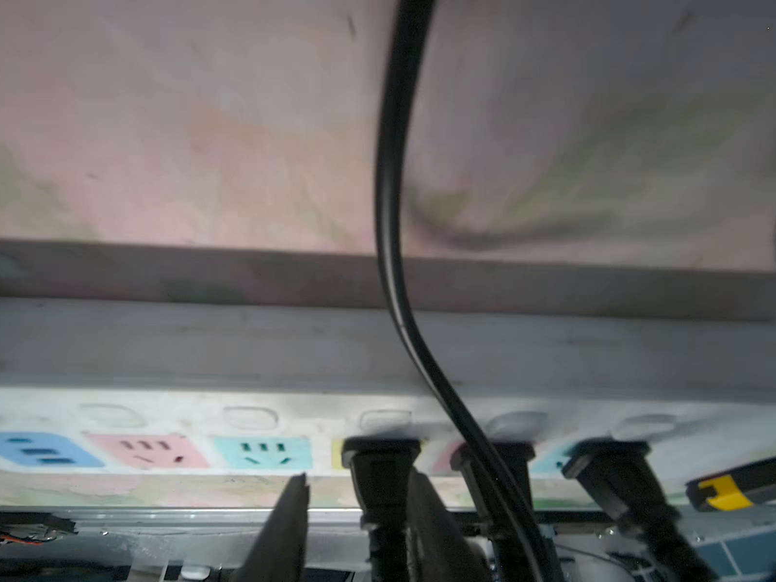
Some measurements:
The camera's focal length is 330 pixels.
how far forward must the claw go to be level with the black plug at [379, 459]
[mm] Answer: 14
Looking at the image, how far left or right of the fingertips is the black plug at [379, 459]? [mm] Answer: right 10
